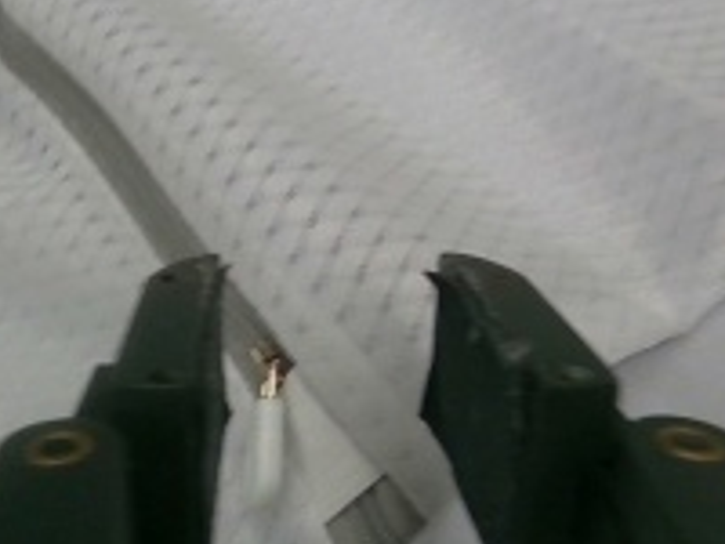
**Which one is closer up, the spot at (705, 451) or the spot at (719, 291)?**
spot at (705, 451)

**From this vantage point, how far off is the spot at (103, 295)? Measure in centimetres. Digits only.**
16.2

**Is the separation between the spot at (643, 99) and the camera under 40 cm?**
Yes.

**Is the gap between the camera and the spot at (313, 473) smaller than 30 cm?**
Yes.

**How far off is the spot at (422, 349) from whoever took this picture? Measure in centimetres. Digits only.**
13.4

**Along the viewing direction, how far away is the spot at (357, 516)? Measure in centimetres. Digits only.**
12.3

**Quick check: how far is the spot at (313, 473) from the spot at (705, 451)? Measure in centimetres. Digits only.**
7.0

